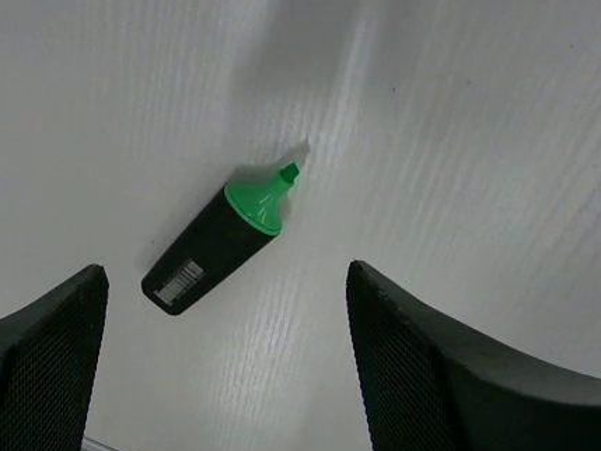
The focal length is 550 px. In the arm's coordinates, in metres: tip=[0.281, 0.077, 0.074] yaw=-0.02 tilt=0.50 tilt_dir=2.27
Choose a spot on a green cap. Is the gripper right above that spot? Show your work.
Green cap: at (254, 200)
Spot straight below the gripper: (280, 177)
Gap right in the image ≈ -0.008 m
Gap up in the image ≈ -0.008 m
Image right, in the arm's axes = (cos(yaw), sin(yaw)) = (cos(-0.02), sin(-0.02)) = (1.000, -0.020)
Image up, in the arm's axes = (-sin(yaw), cos(yaw)) = (0.020, 1.000)
Move = gap right · image right + gap up · image up = -0.008 · (1.000, -0.020) + (-0.008) · (0.020, 1.000) = (-0.008, -0.008) m
New position = tip + move = (0.281, 0.077) + (-0.008, -0.008) = (0.273, 0.069) m
Distance to move = √((-0.008)² + (-0.008)²) = 0.011 m
Lined up (within 0.02 m)? 0.011 < 0.02, so yes
